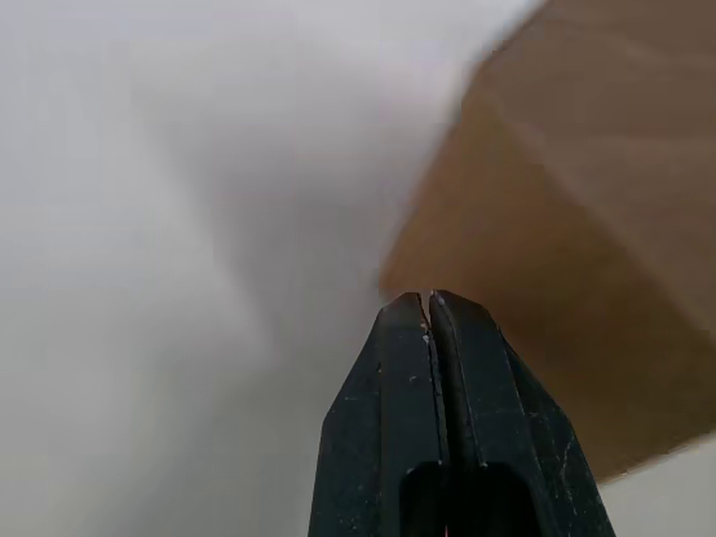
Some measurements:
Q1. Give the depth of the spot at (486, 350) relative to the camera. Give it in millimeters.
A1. The estimated depth of the spot at (486, 350) from the camera is 70 millimeters.

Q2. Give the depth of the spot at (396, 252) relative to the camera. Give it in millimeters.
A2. The image puts the spot at (396, 252) at a depth of 110 millimeters.

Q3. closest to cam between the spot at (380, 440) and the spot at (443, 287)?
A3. In the comparison between the spot at (380, 440) and the spot at (443, 287), the closer to the camera is the spot at (380, 440).

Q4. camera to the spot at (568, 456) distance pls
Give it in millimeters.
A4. Looking through the camera, the spot at (568, 456) is about 59 millimeters away.

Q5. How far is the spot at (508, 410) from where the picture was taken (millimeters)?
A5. The camera is separated from the spot at (508, 410) by 62 millimeters.

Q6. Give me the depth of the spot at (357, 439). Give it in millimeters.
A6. The depth of the spot at (357, 439) is 61 millimeters.

